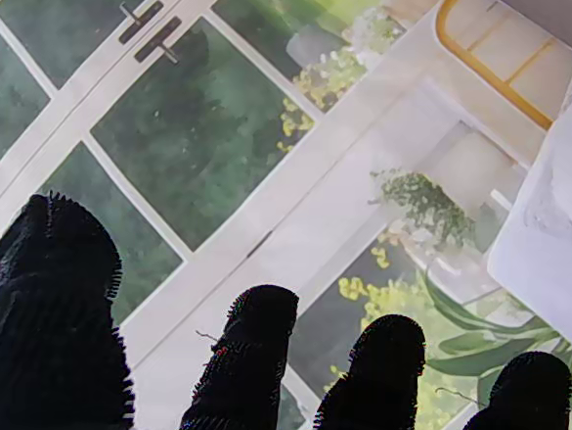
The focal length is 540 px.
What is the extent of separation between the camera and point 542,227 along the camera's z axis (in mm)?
487

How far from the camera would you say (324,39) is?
23.21 inches

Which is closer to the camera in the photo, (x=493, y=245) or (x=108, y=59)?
(x=493, y=245)

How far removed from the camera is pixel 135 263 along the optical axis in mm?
632

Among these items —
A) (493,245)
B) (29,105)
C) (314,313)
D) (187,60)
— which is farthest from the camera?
(29,105)

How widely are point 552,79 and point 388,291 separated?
263mm

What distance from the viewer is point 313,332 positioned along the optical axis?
565 mm

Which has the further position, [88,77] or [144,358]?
[88,77]

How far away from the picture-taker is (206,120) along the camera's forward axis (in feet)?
2.054

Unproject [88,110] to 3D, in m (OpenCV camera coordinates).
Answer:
(-0.251, -0.134, 0.687)

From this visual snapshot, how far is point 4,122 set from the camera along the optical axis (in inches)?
28.94

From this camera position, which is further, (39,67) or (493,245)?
(39,67)

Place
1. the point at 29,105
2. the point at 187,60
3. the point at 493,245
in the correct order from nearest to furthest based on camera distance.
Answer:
1. the point at 493,245
2. the point at 187,60
3. the point at 29,105

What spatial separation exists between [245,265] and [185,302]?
8.1 cm

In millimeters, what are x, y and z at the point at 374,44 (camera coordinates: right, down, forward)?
(96, -185, 569)

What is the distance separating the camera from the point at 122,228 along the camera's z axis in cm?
64.5

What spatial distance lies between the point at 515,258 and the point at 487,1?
0.265 m

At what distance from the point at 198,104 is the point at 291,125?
0.124 m

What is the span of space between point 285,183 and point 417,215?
146mm

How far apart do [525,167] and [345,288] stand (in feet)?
0.702

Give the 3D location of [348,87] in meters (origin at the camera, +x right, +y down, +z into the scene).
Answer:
(0.069, -0.138, 0.572)

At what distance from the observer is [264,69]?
60.9 centimetres

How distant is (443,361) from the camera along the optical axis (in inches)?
20.38
